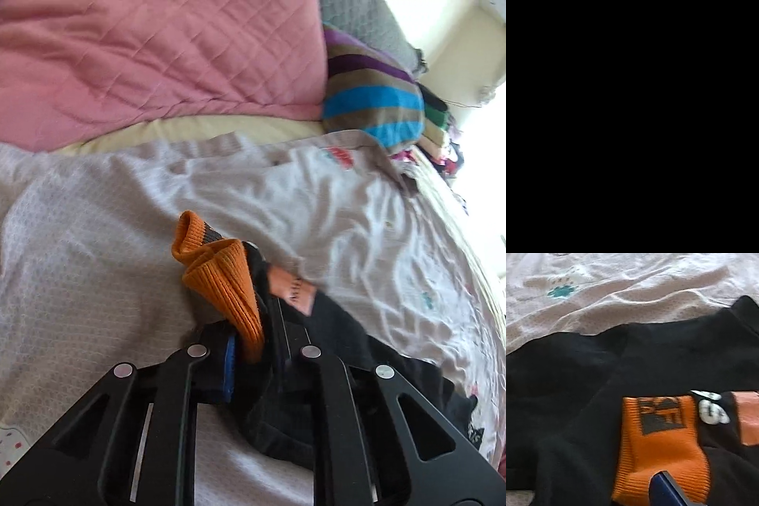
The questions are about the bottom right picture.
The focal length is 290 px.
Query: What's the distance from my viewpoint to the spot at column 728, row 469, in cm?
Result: Approximately 16.1 centimetres.
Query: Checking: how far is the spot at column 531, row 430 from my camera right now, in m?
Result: Approximately 0.196 metres.
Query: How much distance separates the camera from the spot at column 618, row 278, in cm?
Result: Approximately 34.8 centimetres.
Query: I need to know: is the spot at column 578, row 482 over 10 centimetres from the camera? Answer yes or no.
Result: Yes.
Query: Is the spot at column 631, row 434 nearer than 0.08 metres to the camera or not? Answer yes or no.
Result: No.
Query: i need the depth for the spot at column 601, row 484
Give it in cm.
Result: Approximately 16.8 centimetres.
